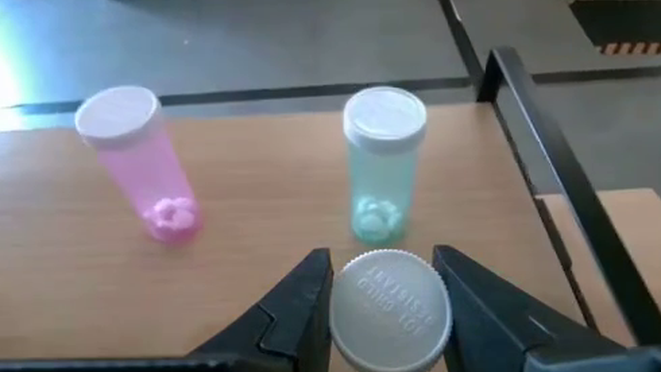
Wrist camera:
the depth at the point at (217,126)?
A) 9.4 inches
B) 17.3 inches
A
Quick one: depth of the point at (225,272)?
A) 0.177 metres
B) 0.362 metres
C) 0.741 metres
A
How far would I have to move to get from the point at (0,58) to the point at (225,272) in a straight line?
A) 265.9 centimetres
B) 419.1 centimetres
A
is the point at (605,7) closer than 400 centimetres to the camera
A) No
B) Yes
B
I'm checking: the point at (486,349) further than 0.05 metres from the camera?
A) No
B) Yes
B
